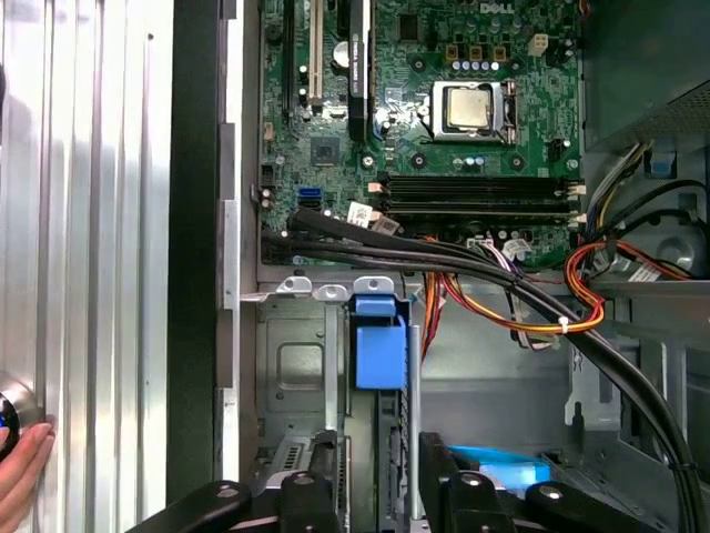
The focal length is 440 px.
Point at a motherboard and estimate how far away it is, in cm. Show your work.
Pixel: (419, 117)
Edge pixels: (262, 133), (578, 133)
Span in pixels = 578 − 262 = 316 px
True span ≈ 24.3 cm
Distance from the camera = focal length × true span ÷ span in pixels = 440 × 24.3 ÷ 316 = 33.8 cm
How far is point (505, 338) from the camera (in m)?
0.347
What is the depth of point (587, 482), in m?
0.303
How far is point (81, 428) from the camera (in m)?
0.341
